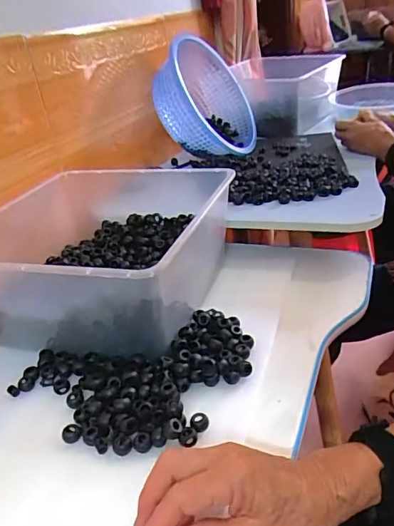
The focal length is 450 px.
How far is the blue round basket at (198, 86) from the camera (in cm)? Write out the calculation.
Opposite edges: (174, 36), (241, 156)
True size: about 32.9 cm
Size in pixels = sqrt((241 - 174)^2 + (156 - 36)^2) = 137 px
Depth = focal length * true size / size in pixels = 450 * 32.9 / 137 = 108.1 cm
